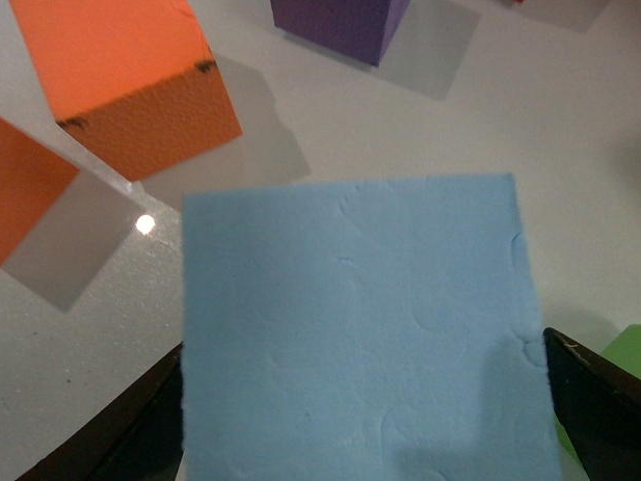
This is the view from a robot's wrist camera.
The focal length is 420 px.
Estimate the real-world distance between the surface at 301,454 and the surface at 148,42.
roughly 14.2 centimeters
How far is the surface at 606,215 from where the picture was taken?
roughly 19.5 centimeters
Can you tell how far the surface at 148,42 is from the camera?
roughly 14.4 centimeters
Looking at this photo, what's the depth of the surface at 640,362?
roughly 15.2 centimeters
